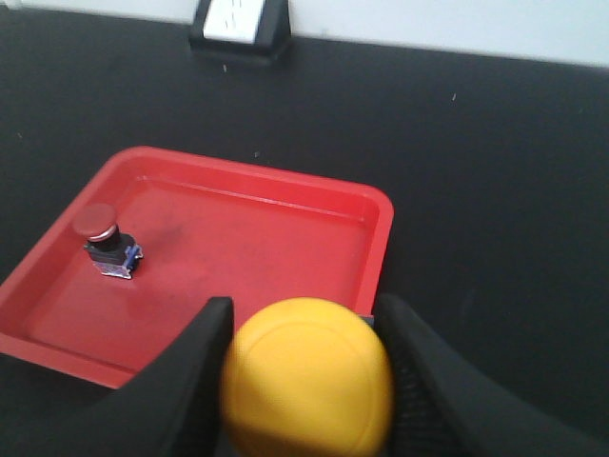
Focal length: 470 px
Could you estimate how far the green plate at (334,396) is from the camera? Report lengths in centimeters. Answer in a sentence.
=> This image doesn't seem to have a green plate in it.
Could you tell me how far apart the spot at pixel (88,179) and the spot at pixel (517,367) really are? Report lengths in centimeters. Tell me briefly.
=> Approximately 50.5 cm.
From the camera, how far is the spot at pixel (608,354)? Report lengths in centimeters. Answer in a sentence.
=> It's roughly 39.5 cm from the lens.
